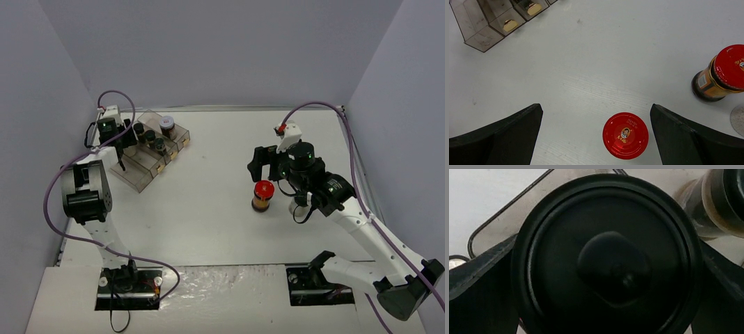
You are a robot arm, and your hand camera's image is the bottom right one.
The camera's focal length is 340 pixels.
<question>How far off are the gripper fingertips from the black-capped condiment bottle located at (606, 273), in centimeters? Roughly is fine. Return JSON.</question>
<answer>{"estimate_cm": 7}</answer>
